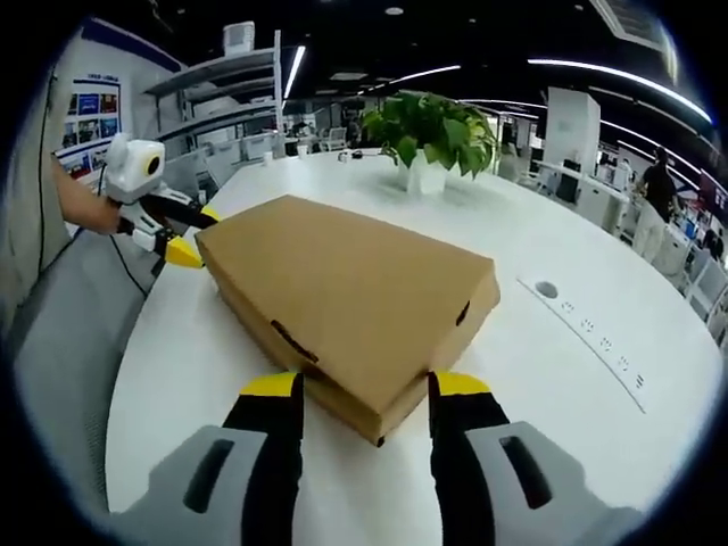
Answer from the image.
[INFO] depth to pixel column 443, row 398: 8.0 cm.
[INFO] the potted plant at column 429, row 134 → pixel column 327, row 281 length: 50.2 cm.
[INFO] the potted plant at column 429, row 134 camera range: 49.3 cm.
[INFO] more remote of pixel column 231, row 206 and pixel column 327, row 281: Pixel column 231, row 206.
